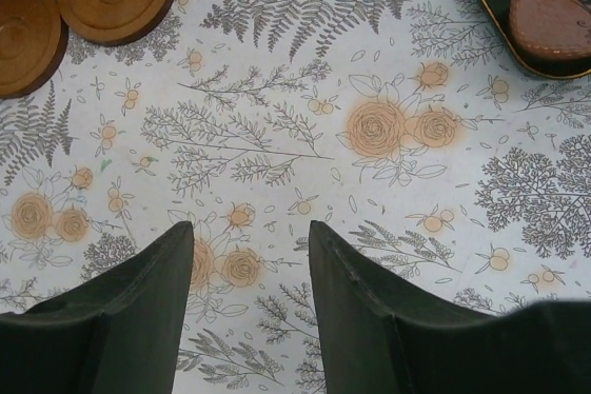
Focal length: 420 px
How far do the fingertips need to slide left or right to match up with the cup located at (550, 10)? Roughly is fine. 6 in to the right.
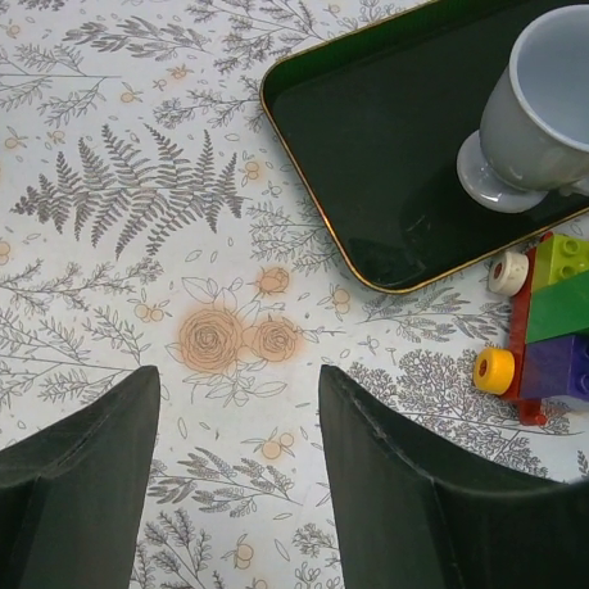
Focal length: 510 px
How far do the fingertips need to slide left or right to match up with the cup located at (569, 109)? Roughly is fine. 7 in to the right.
